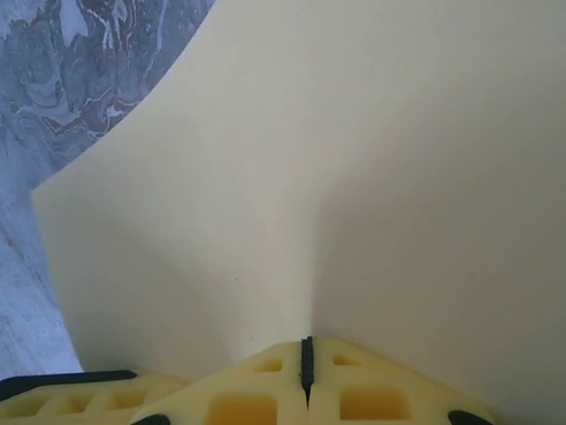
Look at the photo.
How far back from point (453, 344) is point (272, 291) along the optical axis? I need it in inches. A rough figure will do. 1
